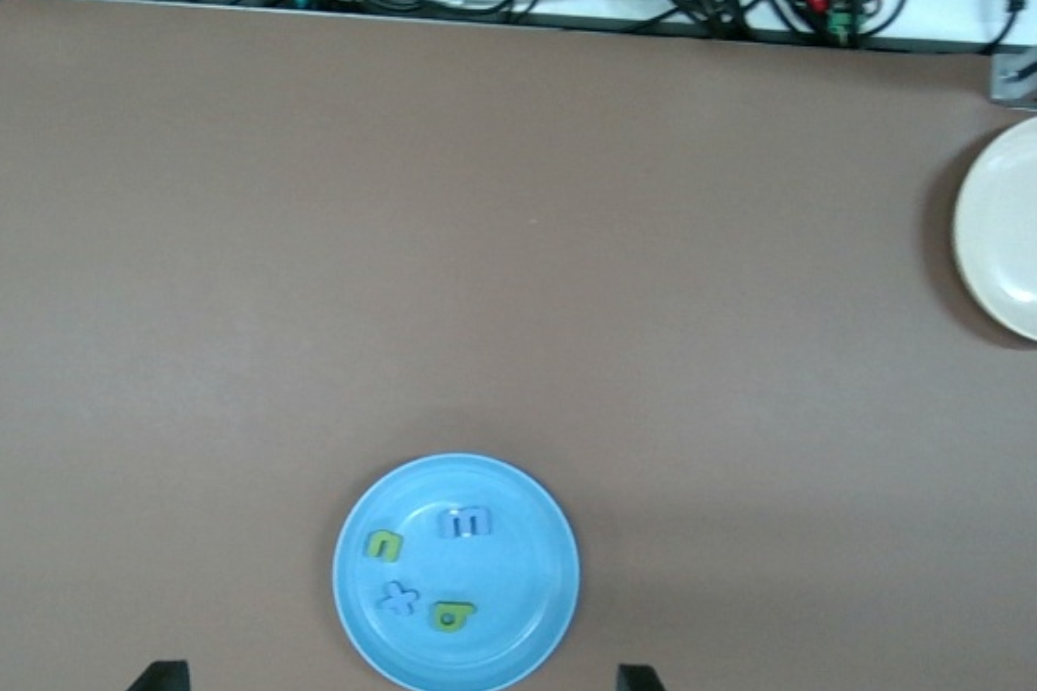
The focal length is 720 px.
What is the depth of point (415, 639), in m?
0.603
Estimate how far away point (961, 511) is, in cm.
63.0
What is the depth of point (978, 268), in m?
0.623
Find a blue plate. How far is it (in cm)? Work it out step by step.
Pixel: (456, 554)
Edges: (335, 575), (578, 575)
Size in the image = 578 - 335 = 243 px
Actual size ≈ 19.9 cm
Distance from the camera = focal length · actual size / size in the image = 720 · 19.9 / 243 = 59.0 cm
